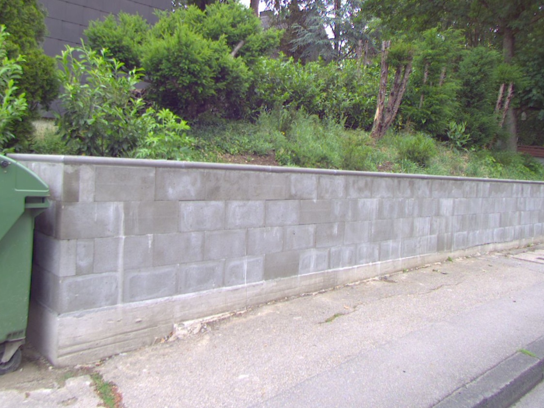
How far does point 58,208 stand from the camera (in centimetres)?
331

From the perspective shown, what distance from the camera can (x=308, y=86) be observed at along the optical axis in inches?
410

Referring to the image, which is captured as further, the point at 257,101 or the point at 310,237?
the point at 257,101

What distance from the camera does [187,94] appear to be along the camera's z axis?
20.9ft

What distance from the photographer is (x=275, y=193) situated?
468cm

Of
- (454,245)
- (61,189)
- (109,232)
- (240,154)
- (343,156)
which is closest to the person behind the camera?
(61,189)

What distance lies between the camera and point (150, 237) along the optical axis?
3716 millimetres

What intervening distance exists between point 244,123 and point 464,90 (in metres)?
7.98

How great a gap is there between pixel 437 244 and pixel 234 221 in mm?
3883

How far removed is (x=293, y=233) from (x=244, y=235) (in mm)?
675

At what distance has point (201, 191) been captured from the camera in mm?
4048

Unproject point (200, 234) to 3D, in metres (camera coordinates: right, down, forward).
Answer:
(-0.61, 0.25, 4.09)

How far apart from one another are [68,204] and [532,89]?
18.8 meters

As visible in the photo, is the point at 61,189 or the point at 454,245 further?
the point at 454,245

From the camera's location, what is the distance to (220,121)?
7711 millimetres

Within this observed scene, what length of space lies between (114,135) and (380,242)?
336cm

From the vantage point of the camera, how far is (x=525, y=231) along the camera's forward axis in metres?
9.48

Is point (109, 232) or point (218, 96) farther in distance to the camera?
point (218, 96)

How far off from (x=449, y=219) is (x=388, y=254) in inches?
65.6

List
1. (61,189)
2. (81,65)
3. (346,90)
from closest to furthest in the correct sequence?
(61,189) → (81,65) → (346,90)

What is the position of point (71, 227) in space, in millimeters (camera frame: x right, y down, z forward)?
(-1393, 157, 3264)

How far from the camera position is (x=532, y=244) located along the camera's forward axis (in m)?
9.59

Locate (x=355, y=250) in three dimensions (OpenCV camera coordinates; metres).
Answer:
(0.95, 0.51, 5.67)
